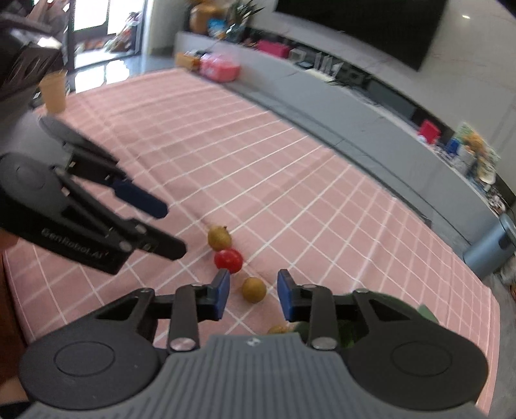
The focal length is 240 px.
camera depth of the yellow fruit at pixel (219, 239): 249 mm.
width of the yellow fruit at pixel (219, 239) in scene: 26 mm.
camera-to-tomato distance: 236 mm.
